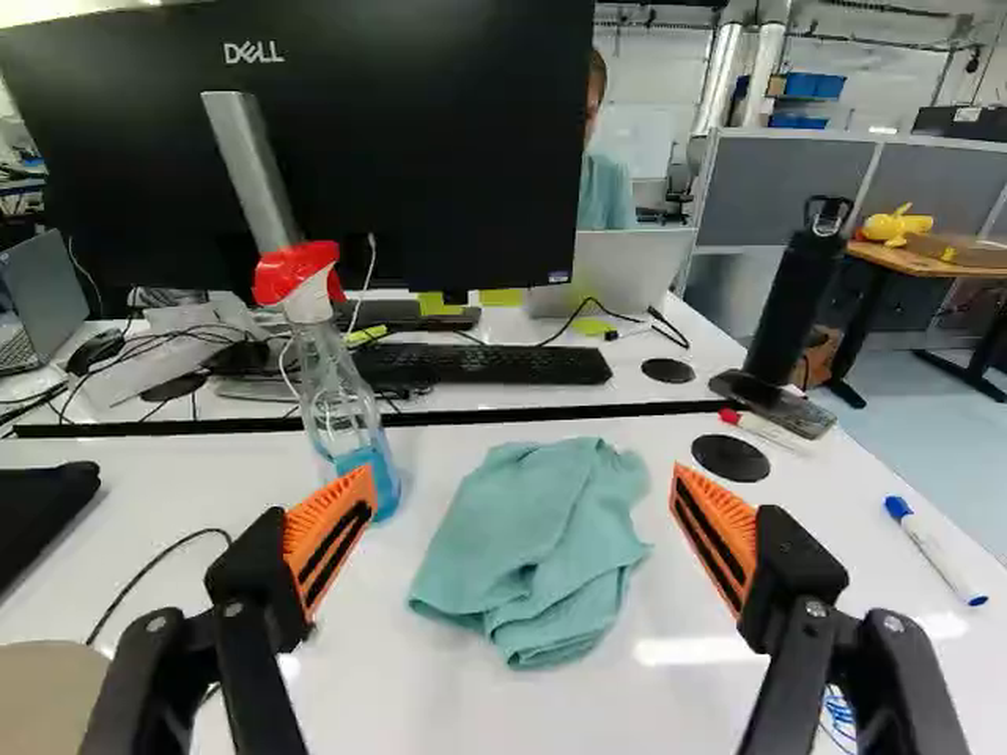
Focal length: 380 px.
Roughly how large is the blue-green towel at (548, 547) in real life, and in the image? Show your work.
Real size ≈ 18.1 cm
Edges: (454, 500), (626, 586)
Size in pixels = √((626 − 454)² + (586 − 500)²) = 192 px
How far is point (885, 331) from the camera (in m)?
2.262
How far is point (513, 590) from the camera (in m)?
0.304
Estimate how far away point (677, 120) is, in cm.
450.6
